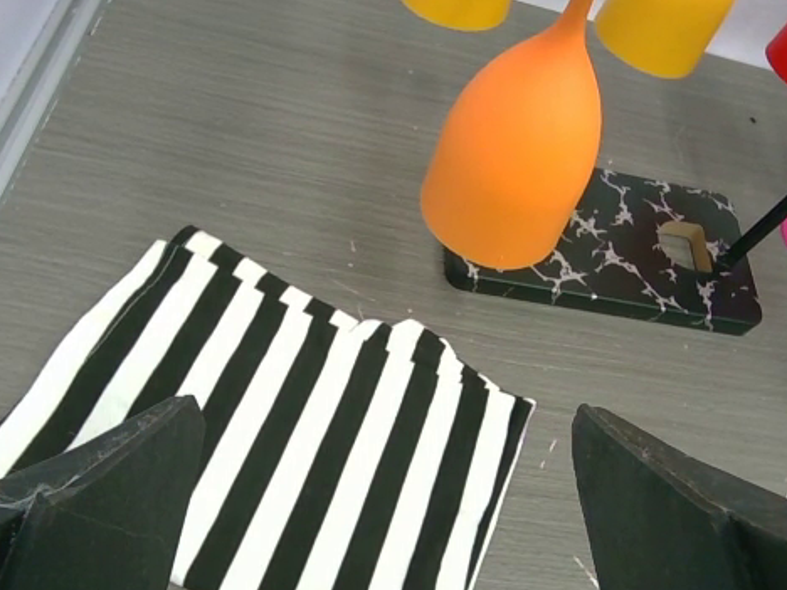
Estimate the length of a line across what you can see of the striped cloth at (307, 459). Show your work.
Real span ≈ 28.7 cm
Edge pixels: (54, 352), (489, 537)
Apparent span = √((489 − 54)² + (537 − 352)²) = 473 px
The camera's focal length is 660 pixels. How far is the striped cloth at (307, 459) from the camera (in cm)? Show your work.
Distance from the camera = focal length × real span / apparent span = 660 × 28.7 / 473 = 40.0 cm
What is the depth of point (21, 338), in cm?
40.6
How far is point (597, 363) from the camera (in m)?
0.491
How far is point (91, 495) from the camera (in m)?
0.095
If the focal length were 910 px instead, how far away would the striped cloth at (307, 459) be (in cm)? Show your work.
Distance from the camera = focal length × real span / apparent span = 910 × 28.7 / 473 = 55.2 cm
